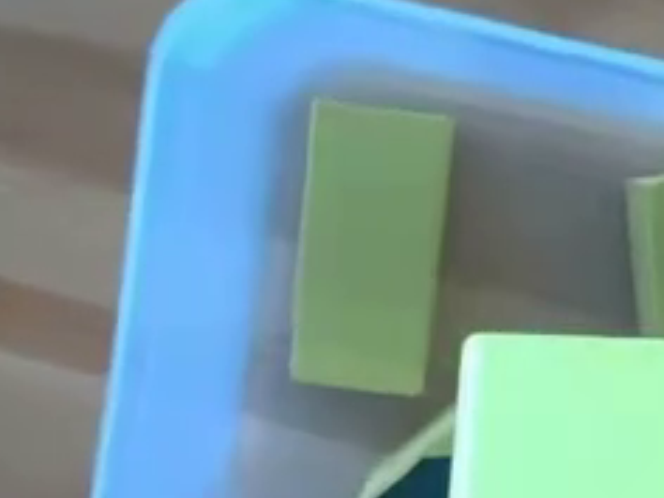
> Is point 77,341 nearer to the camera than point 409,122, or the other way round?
Point 409,122
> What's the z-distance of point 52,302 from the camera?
233 mm
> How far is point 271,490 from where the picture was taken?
228 mm
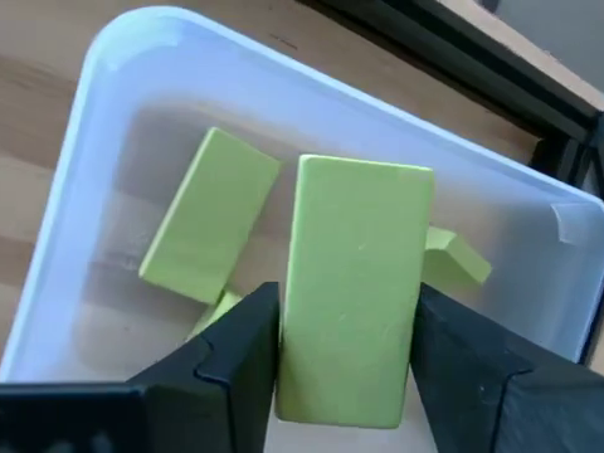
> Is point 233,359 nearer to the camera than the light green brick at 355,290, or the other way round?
Point 233,359
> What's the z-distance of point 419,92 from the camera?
197 mm
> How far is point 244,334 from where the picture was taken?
75 mm
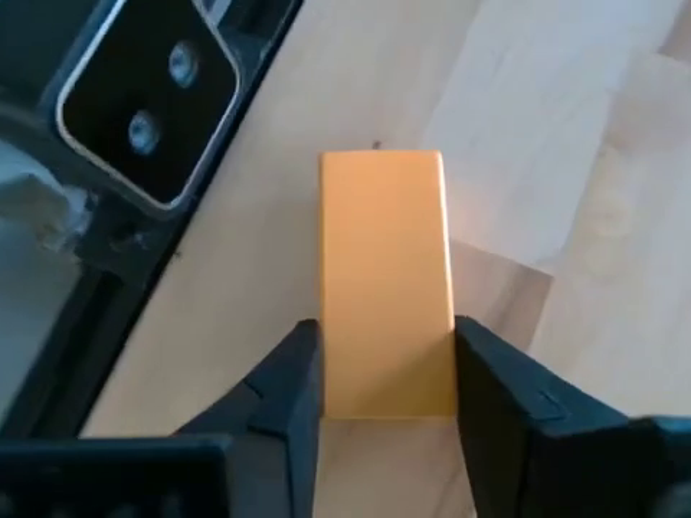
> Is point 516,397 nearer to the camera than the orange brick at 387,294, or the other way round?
Point 516,397
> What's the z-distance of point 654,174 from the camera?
116 mm
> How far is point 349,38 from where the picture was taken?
135 mm
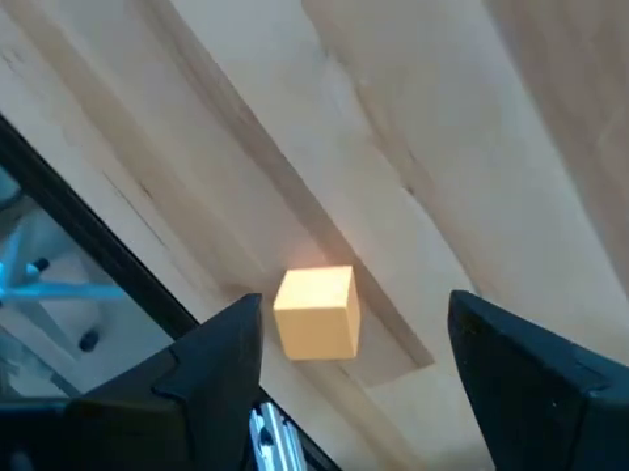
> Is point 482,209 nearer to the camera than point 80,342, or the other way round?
Point 482,209
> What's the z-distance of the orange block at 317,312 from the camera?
177 mm
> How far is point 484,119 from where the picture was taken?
159 mm
